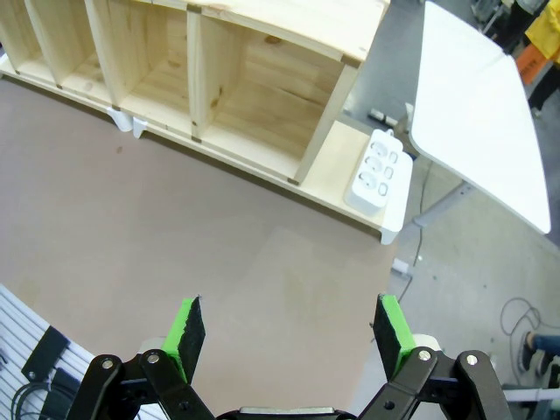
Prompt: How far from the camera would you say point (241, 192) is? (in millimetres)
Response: 590 millimetres.

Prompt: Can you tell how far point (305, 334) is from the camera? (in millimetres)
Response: 510 millimetres.

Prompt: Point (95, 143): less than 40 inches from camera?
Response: Yes.

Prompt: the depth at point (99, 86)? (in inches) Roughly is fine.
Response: 21 inches.

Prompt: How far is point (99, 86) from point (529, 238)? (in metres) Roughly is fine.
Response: 2.79 metres.

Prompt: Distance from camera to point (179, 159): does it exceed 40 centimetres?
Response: Yes.

